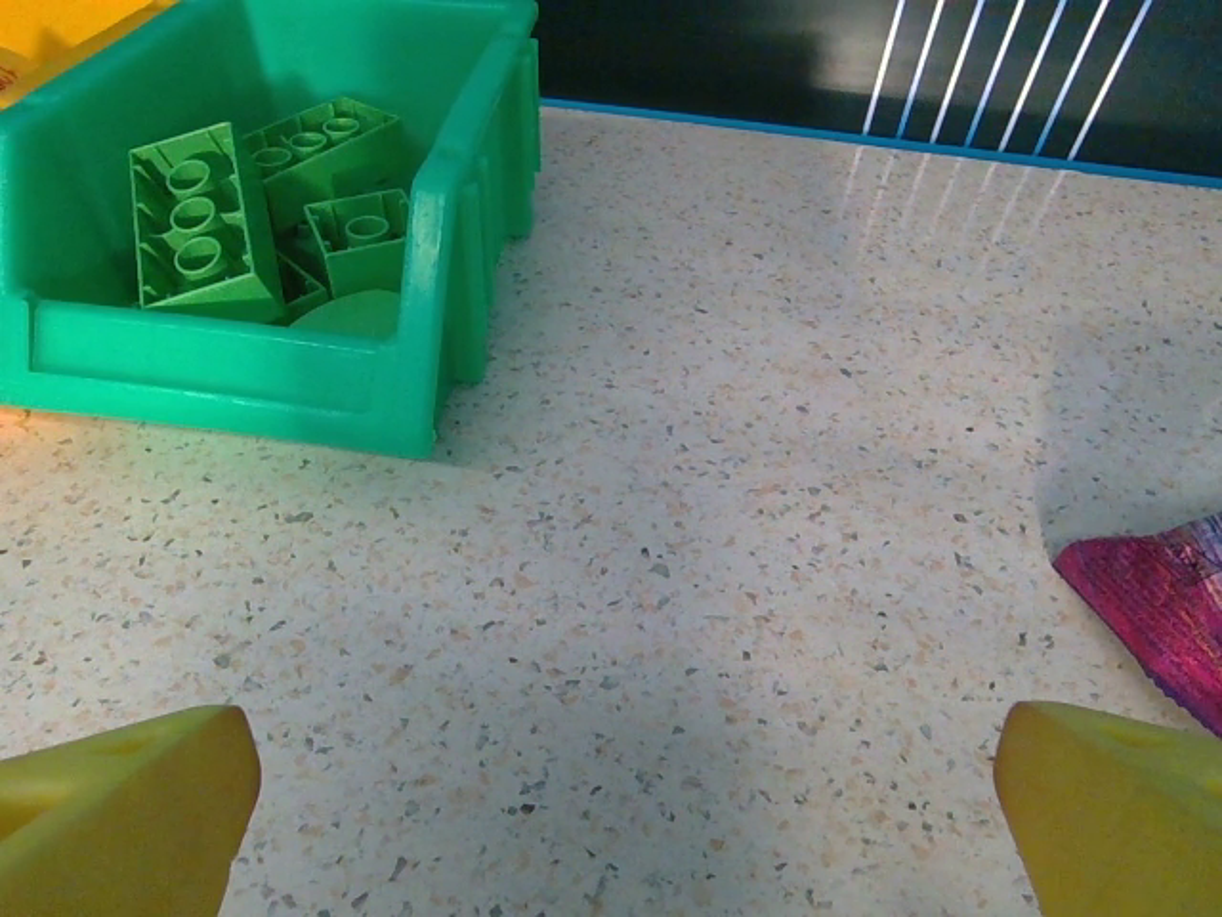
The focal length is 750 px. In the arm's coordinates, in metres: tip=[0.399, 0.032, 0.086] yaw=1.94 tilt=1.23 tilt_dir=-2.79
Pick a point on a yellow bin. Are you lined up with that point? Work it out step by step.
Yellow bin: at (48, 37)
Spot straight below the gripper: (603, 904)
Offset right in the picture ≈ -0.221 m
Offset up in the picture ≈ 0.280 m
Picture right, in the arm's axes = (cos(yaw), sin(yaw)) = (cos(1.94), sin(1.94)) = (-0.361, 0.933)
Picture up, in the arm's axes = (-sin(yaw), cos(yaw)) = (-0.933, -0.361)
Move = offset right × picture right + offset up × picture up = -0.221 × (-0.361, 0.933) + 0.280 × (-0.933, -0.361) = (-0.181, -0.307) m
Goal = tip + move = (0.399, 0.032) + (-0.181, -0.307) = (0.218, -0.275) m
Distance to move = √((-0.181)² + (-0.307)²) = 0.356 m
Lined up (within 0.02 m)? 0.356 ≥ 0.02, so no
